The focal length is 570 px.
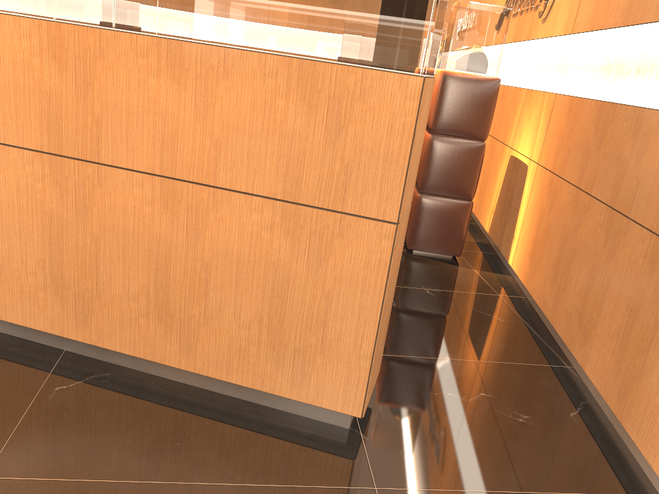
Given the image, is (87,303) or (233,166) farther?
(87,303)

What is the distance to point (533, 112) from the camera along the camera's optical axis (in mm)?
4576

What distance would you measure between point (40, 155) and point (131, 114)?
0.47 m

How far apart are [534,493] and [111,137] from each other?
2.15 metres

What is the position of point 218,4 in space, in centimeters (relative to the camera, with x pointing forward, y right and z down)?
(201, -39, -85)

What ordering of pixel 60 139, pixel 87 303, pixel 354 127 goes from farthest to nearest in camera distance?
pixel 87 303 > pixel 60 139 > pixel 354 127

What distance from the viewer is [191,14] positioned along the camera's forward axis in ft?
6.69

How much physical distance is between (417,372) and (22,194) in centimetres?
203

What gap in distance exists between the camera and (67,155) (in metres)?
2.32

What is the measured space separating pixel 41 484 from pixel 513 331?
2.73 meters

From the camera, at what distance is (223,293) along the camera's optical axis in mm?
2318

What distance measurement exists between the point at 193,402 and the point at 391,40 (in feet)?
5.42

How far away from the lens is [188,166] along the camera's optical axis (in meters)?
2.20

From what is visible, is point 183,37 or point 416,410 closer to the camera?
point 183,37

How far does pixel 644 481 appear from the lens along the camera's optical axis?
236 cm

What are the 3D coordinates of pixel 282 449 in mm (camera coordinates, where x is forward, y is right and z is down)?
(2225, -182, 792)

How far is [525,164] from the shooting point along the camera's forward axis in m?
4.56

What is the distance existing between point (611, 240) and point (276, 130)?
1.87 metres

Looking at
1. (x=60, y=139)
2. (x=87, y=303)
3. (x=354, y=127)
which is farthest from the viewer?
(x=87, y=303)

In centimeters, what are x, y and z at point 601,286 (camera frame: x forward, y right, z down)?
(295, 140, 20)

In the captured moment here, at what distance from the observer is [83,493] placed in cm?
188

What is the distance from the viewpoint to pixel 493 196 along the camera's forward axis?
17.7 ft

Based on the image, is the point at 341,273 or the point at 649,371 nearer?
the point at 341,273
